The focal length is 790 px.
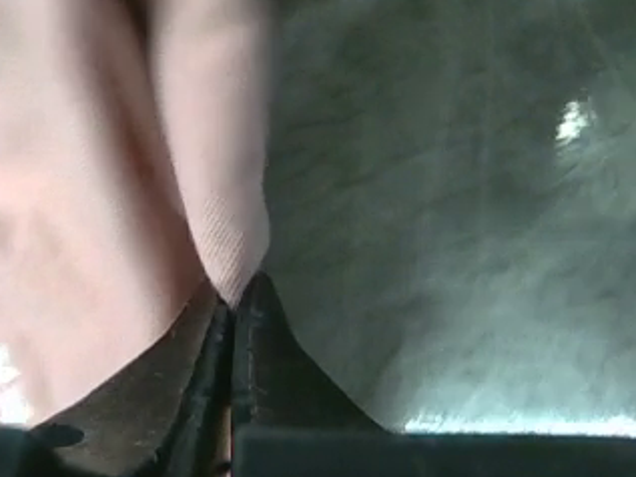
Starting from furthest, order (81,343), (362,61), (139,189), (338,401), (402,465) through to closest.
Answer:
(81,343)
(362,61)
(139,189)
(338,401)
(402,465)

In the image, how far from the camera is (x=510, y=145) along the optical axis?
0.168 metres

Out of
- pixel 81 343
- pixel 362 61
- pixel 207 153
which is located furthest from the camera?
pixel 81 343

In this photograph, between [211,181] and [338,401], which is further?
[211,181]

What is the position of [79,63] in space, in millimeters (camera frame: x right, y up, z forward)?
(-42, 31, 134)

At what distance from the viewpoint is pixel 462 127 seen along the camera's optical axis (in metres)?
0.173

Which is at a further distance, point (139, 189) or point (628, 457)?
point (139, 189)

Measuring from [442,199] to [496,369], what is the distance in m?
0.039

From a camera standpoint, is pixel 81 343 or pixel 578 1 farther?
pixel 81 343

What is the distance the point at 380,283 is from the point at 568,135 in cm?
5.6

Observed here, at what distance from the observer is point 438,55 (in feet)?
0.567

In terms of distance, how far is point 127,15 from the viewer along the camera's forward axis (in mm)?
133

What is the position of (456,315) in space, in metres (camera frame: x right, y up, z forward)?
(0.031, -0.017, 0.181)

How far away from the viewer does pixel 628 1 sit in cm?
15.0

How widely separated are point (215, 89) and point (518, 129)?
0.222 feet

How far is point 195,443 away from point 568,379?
11.3cm

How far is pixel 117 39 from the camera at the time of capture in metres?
0.134

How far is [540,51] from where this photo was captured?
16.1cm

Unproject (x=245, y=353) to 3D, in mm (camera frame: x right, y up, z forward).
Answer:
(-9, -15, 103)

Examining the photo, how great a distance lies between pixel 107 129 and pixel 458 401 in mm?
100

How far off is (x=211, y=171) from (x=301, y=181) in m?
0.063

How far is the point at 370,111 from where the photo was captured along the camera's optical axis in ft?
0.605

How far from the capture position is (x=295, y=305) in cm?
20.6
